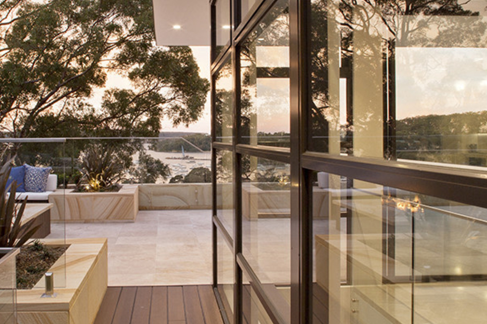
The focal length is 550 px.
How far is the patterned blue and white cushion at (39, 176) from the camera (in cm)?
361.3
